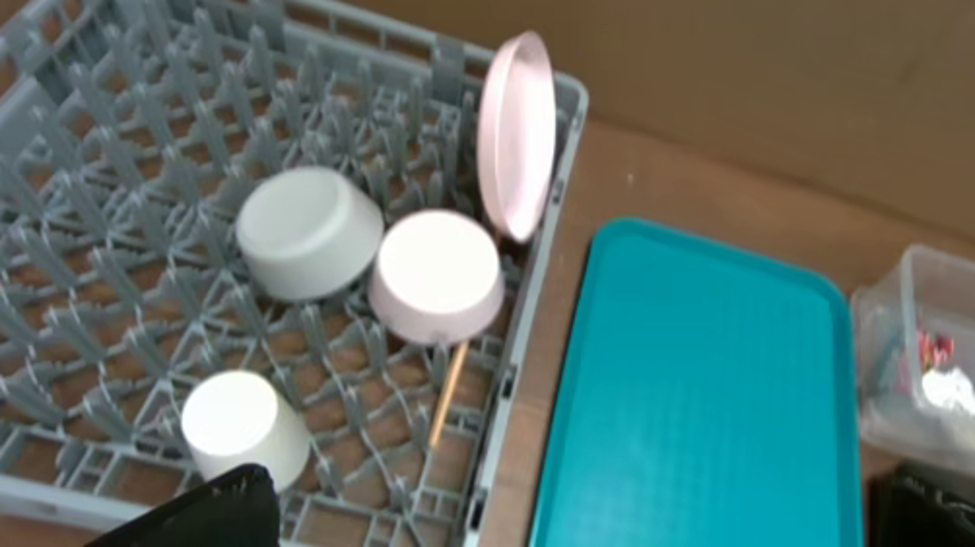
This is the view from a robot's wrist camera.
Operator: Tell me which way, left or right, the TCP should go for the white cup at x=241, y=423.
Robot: left
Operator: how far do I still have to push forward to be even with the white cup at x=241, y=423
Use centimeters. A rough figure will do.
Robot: 25
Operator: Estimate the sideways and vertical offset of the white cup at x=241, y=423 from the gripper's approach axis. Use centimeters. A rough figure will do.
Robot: 22 left and 19 down
